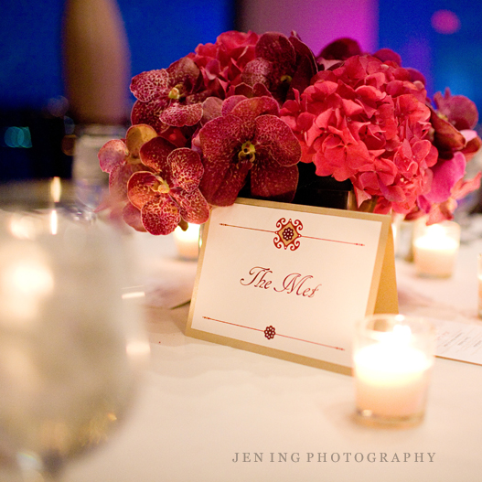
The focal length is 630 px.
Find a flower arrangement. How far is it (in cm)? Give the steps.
Location: (288, 133)
Edge pixels: (99, 152), (475, 124)
Apparent span = √((475 − 99)² + (152 − 124)²) = 377 px
Actual span ≈ 30.7 cm
Depth = focal length × actual span / apparent span = 630 × 30.7 / 377 = 51.3 cm
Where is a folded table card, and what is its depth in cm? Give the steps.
Location: (292, 279)
Edge pixels: (195, 286), (392, 272)
Apparent span = √((392 − 195)² + (286 − 272)²) = 197 px
Actual span ≈ 15.4 cm
Depth = focal length × actual span / apparent span = 630 × 15.4 / 197 = 49.2 cm
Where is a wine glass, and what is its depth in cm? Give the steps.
Location: (38, 331)
Edge pixels: (36, 183), (44, 479)
Apparent span = √((44 − 36)² + (479 − 183)²) = 296 px
Actual span ≈ 12.2 cm
Depth = focal length × actual span / apparent span = 630 × 12.2 / 296 = 26.0 cm
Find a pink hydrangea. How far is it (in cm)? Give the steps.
Location: (367, 130)
Edge pixels: (317, 75), (422, 192)
Apparent span = √((422 − 317)² + (192 − 75)²) = 157 px
Actual span ≈ 12.3 cm
Depth = focal length × actual span / apparent span = 630 × 12.3 / 157 = 49.4 cm
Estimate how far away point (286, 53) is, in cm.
54.6
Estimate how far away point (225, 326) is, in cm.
50.7
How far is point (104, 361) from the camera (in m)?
0.26
